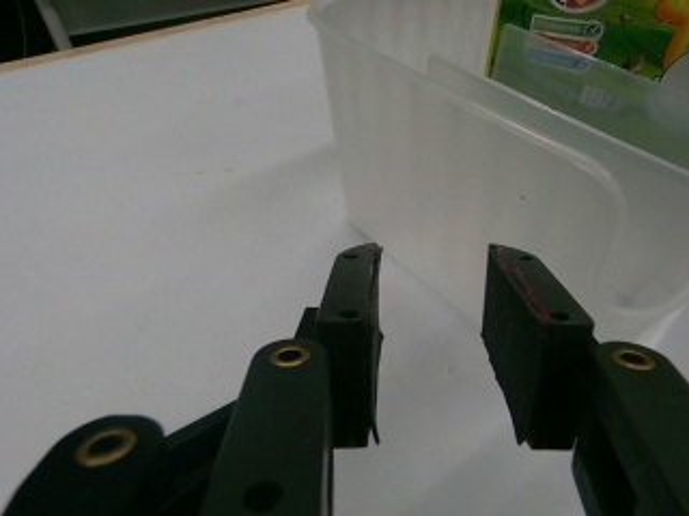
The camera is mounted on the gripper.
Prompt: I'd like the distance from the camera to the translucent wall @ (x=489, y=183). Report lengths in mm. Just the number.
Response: 132

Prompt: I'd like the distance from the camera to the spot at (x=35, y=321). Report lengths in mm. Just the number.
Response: 184

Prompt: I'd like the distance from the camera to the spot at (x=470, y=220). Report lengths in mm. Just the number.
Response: 146

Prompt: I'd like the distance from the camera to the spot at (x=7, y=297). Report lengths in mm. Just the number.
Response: 192

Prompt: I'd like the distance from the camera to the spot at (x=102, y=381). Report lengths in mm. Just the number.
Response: 166

